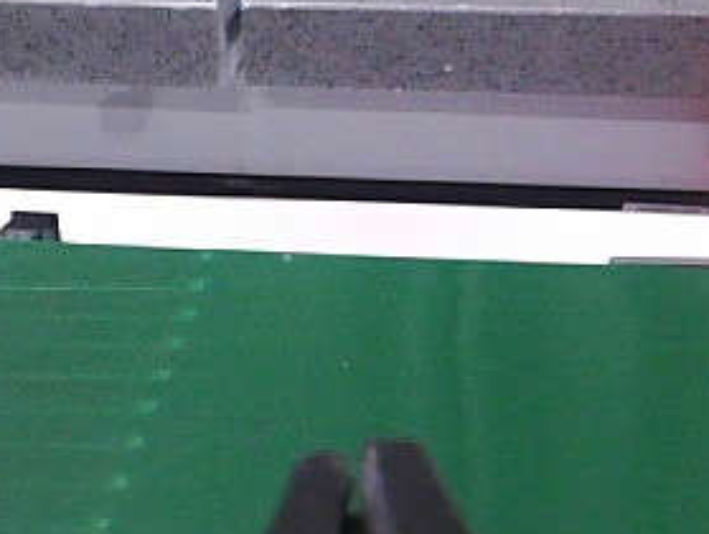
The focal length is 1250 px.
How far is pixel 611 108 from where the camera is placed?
540mm

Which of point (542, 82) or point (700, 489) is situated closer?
point (700, 489)

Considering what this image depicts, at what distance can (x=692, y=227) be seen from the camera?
54.6 centimetres

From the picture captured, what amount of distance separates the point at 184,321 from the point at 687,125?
0.917 feet

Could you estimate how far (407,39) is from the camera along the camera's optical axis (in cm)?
52.3

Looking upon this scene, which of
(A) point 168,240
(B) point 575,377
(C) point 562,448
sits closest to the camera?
(C) point 562,448

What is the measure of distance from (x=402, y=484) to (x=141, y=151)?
1.614ft

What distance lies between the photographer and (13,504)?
28.8 centimetres

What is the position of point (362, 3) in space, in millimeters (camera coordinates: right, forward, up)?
(3, 525, 111)

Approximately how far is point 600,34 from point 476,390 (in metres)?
0.237

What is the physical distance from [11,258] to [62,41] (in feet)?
0.596

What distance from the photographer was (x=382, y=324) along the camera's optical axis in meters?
0.352

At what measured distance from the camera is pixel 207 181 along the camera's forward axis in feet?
1.926

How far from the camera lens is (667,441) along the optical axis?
30.5 centimetres

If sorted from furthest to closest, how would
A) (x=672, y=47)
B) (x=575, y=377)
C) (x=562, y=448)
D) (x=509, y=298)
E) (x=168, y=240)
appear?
(x=168, y=240)
(x=672, y=47)
(x=509, y=298)
(x=575, y=377)
(x=562, y=448)

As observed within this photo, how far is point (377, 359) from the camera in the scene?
0.337 m

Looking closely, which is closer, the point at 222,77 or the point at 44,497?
the point at 44,497

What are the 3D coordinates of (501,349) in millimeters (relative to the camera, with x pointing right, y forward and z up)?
(40, 340, -22)

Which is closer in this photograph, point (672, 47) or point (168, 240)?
point (672, 47)

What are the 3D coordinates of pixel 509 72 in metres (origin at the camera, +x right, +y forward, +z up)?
(0.065, 0.525, 0.082)

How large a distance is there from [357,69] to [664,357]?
9.39 inches

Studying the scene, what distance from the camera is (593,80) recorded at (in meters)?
0.522

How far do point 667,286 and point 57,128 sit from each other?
321 millimetres
